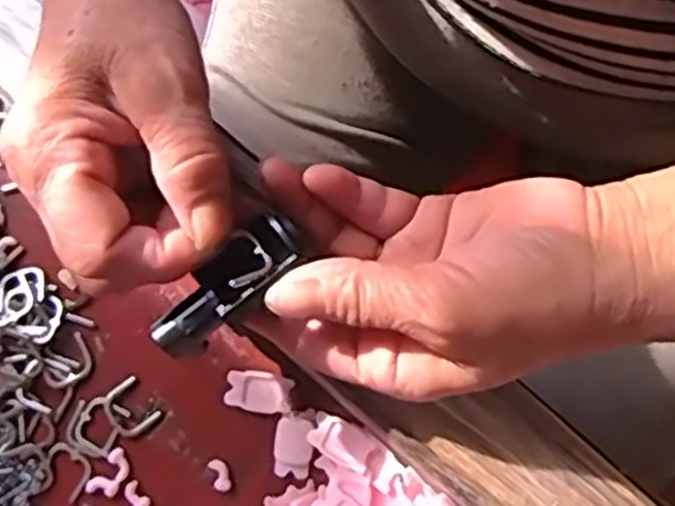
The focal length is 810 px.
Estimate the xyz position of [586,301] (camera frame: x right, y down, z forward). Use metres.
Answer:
(0.068, 0.013, 0.222)

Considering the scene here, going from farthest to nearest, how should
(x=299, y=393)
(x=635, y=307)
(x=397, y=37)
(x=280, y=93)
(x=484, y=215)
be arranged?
1. (x=280, y=93)
2. (x=397, y=37)
3. (x=299, y=393)
4. (x=484, y=215)
5. (x=635, y=307)

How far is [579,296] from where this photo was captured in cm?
22.2

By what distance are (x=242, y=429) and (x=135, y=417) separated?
41 mm

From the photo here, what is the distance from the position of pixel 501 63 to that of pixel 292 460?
16.8 centimetres

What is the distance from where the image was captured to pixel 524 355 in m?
0.229

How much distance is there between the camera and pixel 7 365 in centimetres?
30.8

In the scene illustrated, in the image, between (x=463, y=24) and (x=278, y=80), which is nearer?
(x=463, y=24)

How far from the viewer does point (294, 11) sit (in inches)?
15.54

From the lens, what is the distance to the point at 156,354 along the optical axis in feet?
1.013

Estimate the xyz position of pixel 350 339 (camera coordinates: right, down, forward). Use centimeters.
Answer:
(0.4, 2.7, 25.2)

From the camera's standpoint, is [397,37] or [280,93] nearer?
[397,37]

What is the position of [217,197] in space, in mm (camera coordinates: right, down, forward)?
(-35, -16, 235)

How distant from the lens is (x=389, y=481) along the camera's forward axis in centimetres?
28.6

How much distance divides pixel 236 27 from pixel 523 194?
211mm

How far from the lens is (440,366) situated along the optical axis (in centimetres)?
24.0

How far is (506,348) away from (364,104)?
0.668 feet

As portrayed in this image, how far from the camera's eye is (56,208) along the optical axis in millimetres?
227

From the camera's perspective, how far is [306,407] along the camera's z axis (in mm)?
297

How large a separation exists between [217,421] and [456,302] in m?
0.123

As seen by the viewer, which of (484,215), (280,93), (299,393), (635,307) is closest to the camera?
(635,307)

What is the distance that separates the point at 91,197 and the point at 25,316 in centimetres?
10.1

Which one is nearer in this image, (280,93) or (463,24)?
(463,24)
